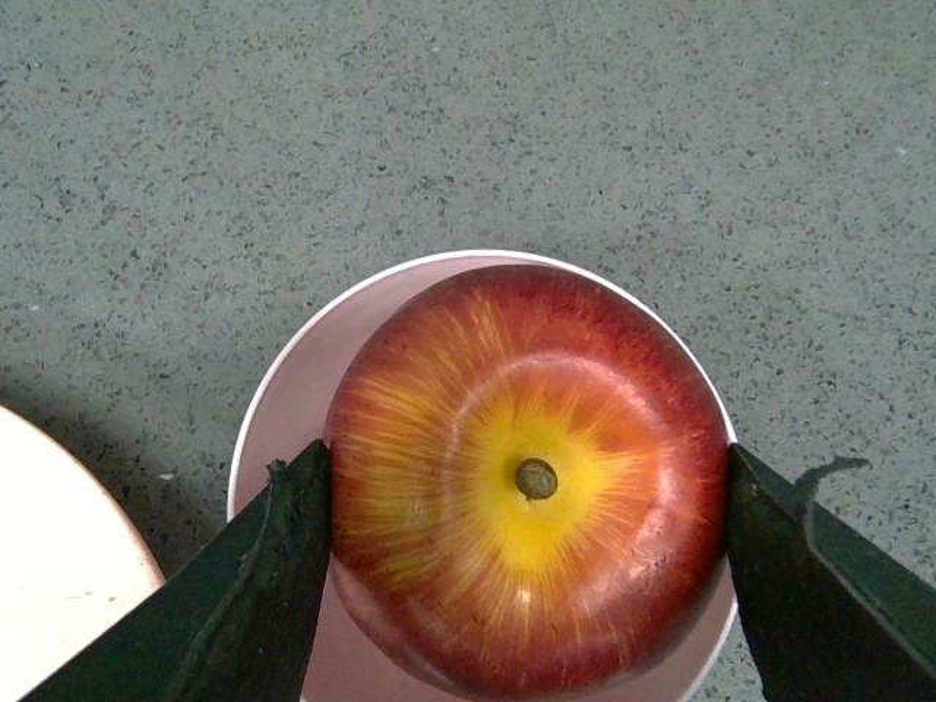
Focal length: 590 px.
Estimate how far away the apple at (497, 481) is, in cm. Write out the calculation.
True size ≈ 6.3 cm
Endpoints: (334, 481), (726, 481)
Size in the image = 726 - 334 = 392 px
Depth = focal length · true size / size in the image = 590 · 6.3 / 392 = 9.5 cm
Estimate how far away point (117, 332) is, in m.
0.179
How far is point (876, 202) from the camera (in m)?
0.228
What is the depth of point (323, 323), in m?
0.139
